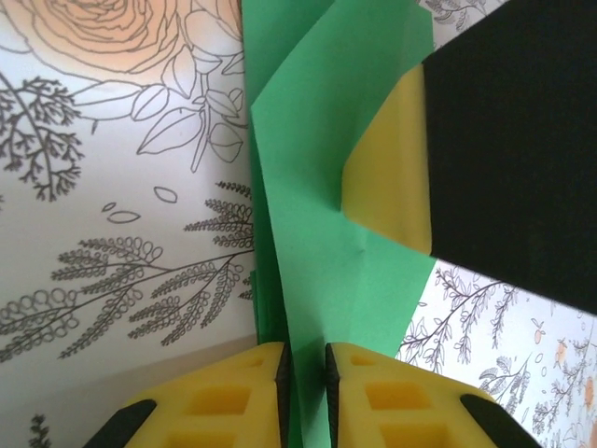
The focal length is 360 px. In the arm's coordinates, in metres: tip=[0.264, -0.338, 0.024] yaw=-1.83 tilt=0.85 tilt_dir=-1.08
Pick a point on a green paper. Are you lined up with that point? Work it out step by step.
Green paper: at (353, 285)
Spot straight below the gripper: (296, 353)
Gap right in the picture ~ 0.023 m
Gap up in the picture ~ 0.016 m
Picture right, in the arm's axes = (cos(yaw), sin(yaw)) = (cos(-1.83), sin(-1.83)) = (-0.256, -0.967)
Picture up, in the arm's axes = (-sin(yaw), cos(yaw)) = (0.967, -0.256)
Move = gap right * picture right + gap up * picture up = 0.023 * (-0.256, -0.967) + 0.016 * (0.967, -0.256) = (0.010, -0.026) m
Goal = tip + move = (0.264, -0.338) + (0.010, -0.026) = (0.274, -0.364) m
Length of the move = sqrt(0.010**2 + (-0.026)**2) = 0.028 m
Lined up (within 0.02 m)? 0.028 >= 0.02, so no
